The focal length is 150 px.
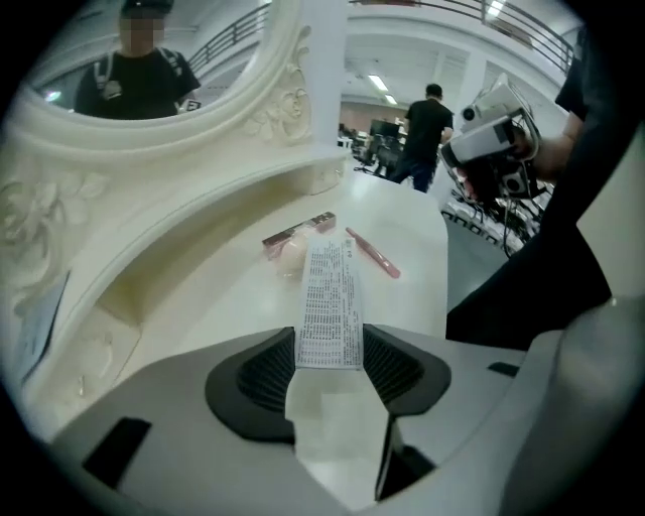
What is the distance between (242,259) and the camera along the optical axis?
0.19 meters

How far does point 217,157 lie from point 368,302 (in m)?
0.32

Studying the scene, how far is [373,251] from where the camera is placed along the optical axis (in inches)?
8.41

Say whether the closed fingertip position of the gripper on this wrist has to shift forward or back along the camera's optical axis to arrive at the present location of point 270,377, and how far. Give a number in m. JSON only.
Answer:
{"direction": "back", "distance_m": 0.046}

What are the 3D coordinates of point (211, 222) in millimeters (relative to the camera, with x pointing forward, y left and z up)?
(239, 205, 62)

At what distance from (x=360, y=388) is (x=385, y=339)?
0.250ft

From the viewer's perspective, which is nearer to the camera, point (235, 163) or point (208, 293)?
point (208, 293)

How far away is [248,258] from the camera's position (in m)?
0.20

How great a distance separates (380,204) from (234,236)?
327 millimetres

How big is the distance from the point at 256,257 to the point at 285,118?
0.33m

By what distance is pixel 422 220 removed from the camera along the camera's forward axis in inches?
12.77

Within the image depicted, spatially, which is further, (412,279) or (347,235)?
(347,235)

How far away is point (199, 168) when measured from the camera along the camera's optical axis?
18.3cm

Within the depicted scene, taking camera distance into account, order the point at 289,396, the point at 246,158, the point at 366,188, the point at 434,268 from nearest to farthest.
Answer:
the point at 289,396 < the point at 434,268 < the point at 246,158 < the point at 366,188

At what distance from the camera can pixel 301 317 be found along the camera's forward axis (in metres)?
0.11

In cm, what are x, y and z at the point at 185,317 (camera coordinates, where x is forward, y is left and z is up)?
(12.7, 15.0, -6.8)

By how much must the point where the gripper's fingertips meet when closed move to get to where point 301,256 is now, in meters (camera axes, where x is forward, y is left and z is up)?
(0.068, 0.033, 0.053)

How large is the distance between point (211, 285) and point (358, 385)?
0.19 metres

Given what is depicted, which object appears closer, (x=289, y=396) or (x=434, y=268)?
(x=289, y=396)

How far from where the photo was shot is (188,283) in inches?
6.13

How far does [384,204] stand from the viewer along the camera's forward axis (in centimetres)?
35.5

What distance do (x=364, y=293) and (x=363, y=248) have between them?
73 mm

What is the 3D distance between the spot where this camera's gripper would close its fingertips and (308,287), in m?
0.04

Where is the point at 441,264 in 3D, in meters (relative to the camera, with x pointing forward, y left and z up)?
(0.223, -0.203, -0.015)

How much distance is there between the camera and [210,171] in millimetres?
199

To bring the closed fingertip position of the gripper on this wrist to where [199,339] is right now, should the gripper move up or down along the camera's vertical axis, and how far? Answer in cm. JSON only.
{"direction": "down", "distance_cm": 2.9}

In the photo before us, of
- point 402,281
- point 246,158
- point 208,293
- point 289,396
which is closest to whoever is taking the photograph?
point 289,396
